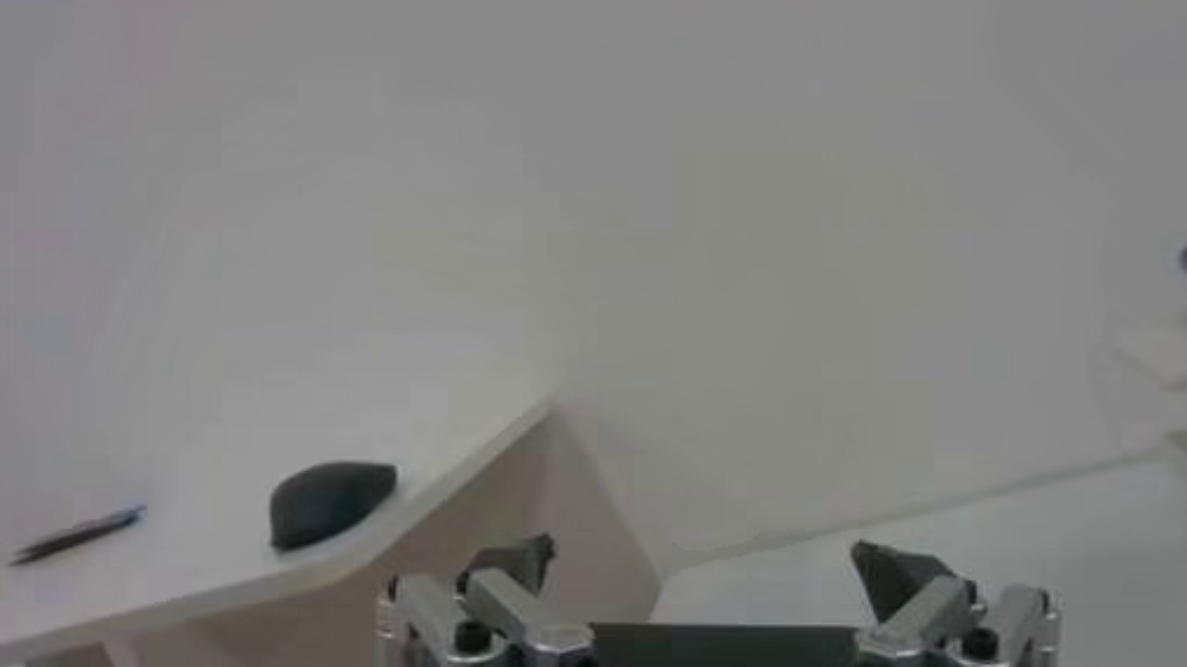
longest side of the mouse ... 8.5 cm
